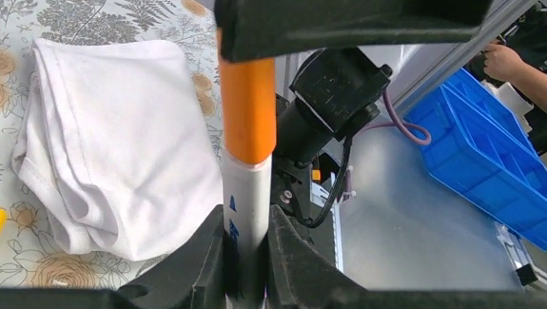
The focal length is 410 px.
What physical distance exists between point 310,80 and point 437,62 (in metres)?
0.421

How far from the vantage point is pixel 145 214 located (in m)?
0.307

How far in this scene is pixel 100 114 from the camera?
0.331 metres

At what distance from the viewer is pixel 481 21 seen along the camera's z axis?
10.9 centimetres

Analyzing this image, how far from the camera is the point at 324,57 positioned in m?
0.402

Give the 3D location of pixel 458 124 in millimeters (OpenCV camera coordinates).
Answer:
(304, -50, 690)

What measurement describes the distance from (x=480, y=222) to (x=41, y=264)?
69.2 cm

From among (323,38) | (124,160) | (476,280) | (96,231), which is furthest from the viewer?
(476,280)

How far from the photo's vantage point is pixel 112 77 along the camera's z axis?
357mm

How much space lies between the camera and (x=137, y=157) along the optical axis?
33.6cm

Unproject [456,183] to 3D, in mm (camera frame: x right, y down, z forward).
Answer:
(310, 50, 712)

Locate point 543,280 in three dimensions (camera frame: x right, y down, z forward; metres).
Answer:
(0.426, 0.200, 0.660)

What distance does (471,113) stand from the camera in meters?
0.823

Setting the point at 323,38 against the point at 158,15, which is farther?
the point at 158,15

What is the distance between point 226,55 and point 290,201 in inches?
14.62

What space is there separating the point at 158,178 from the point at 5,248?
0.120 meters

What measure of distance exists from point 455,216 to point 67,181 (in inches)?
23.48

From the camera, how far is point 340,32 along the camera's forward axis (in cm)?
8.6

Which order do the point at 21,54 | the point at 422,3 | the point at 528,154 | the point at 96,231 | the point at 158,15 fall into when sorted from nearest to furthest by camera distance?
the point at 422,3 < the point at 96,231 < the point at 21,54 < the point at 158,15 < the point at 528,154

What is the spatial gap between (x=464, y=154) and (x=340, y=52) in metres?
0.372

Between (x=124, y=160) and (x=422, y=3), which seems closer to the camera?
(x=422, y=3)

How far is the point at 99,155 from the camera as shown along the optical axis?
0.315 metres

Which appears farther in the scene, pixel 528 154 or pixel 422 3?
pixel 528 154
